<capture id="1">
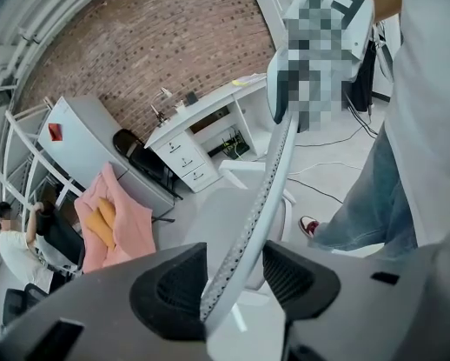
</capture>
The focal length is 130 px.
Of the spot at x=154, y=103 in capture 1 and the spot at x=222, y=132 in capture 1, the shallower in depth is the spot at x=154, y=103 in capture 1.
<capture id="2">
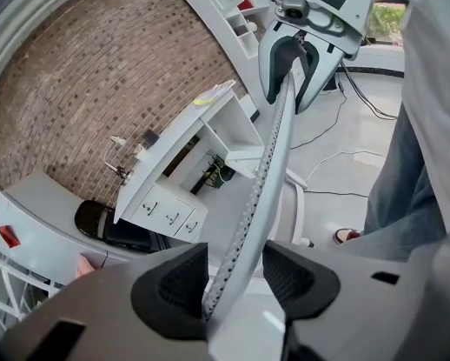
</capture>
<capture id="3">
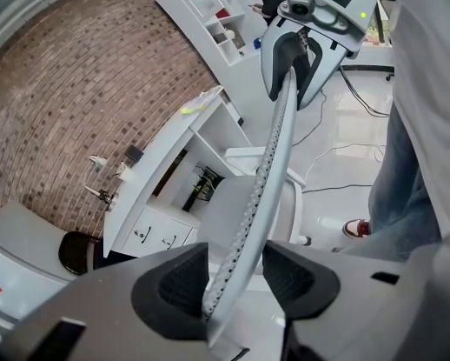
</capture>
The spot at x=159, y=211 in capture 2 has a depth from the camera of 0.9 meters.
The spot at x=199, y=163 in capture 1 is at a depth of 1.3 meters.
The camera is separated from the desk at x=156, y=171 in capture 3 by 0.6 meters.
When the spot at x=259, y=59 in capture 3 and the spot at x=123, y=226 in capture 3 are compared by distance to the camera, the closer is the spot at x=123, y=226 in capture 3.
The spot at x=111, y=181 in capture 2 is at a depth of 1.0 meters.
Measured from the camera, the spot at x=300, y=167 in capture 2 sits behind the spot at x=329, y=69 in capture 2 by 0.9 meters.
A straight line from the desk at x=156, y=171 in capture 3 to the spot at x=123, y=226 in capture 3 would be 0.3 meters long.
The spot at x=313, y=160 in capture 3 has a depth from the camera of 0.9 meters.
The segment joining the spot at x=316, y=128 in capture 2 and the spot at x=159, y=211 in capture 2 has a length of 1.5 meters.
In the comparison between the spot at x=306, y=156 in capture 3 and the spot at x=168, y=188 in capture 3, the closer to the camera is the spot at x=306, y=156 in capture 3.
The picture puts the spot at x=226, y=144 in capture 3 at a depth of 1.4 meters.
